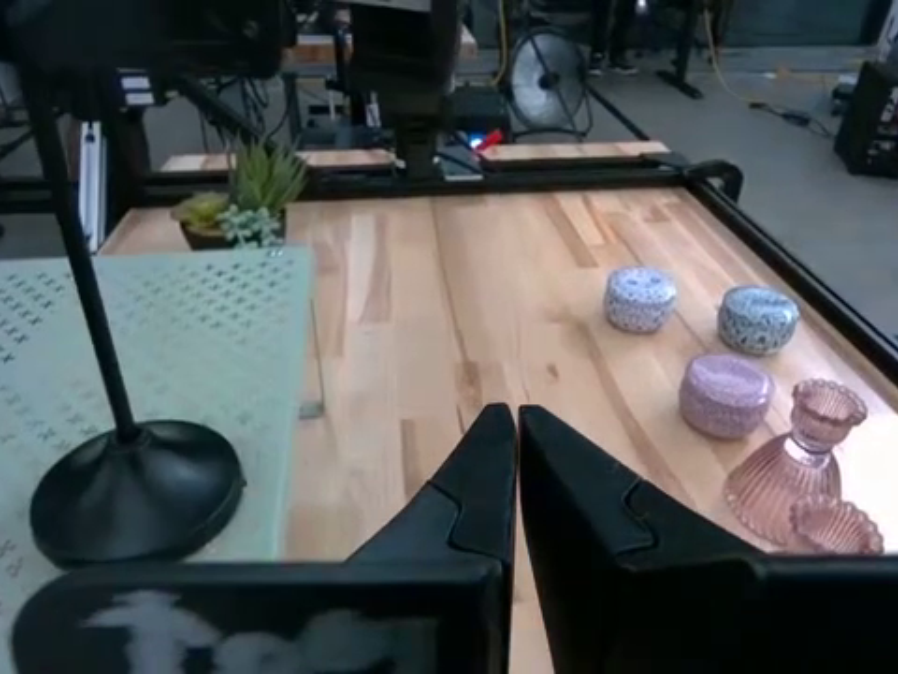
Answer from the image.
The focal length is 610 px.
I need the width of the round patterned lilac holder seen at (640, 293). No need to be exact.

59 mm.

So how far is the pink bell-shaped holder seen at (790, 470) from the round patterned lilac holder seen at (640, 293)? No need to be exact.

210 mm.

Which one is less deep in the scene, the round patterned lilac holder seen at (640, 293) or the pink bell-shaped holder seen at (790, 470)?

The pink bell-shaped holder.

